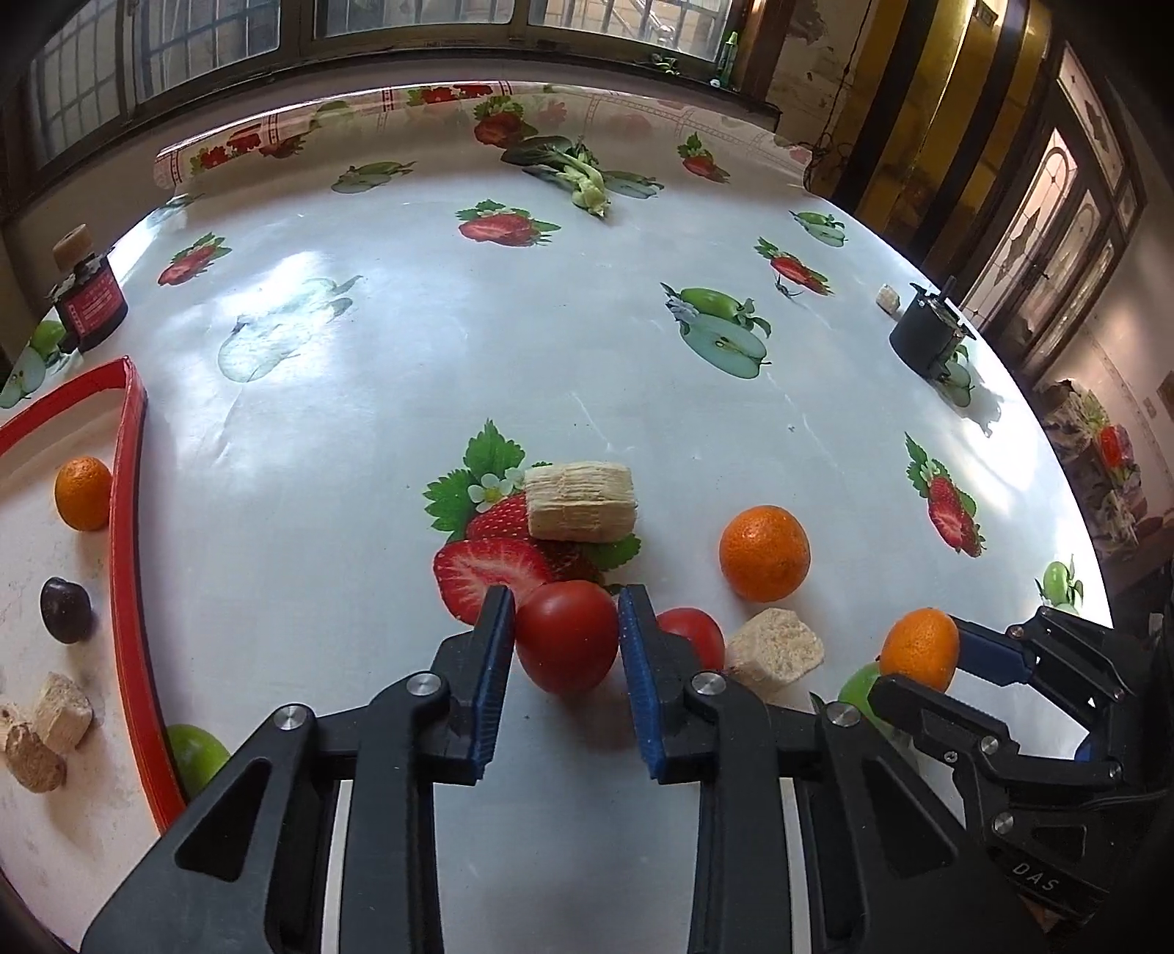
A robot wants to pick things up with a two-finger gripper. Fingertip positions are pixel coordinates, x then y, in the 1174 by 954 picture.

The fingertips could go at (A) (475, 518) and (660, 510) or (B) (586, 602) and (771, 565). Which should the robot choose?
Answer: A

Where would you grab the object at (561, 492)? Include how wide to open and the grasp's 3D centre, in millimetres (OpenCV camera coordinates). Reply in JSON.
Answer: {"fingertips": [[454, 504], [682, 522]], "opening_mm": 86, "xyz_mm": [3, 12, 164]}

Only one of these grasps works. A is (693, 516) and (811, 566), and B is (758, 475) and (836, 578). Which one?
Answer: A

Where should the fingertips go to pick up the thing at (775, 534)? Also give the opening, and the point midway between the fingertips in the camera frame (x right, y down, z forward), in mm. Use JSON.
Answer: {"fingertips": [[707, 509], [795, 622]], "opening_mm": 58, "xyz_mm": [73, 33, 162]}

